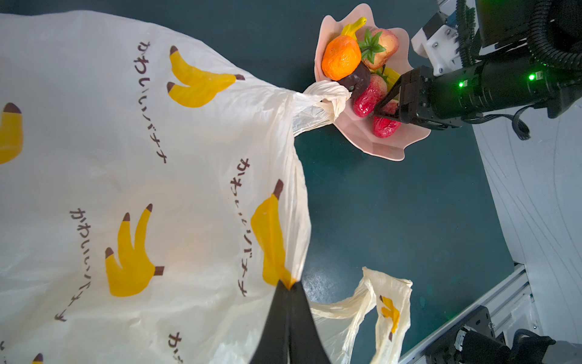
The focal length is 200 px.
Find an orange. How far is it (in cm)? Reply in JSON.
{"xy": [342, 57], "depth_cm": 32.3}
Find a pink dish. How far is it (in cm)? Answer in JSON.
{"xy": [354, 126], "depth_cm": 37.4}
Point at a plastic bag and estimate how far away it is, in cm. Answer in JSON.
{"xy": [130, 116], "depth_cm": 15.4}
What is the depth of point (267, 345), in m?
0.062
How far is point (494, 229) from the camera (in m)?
0.520
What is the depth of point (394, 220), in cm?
40.0
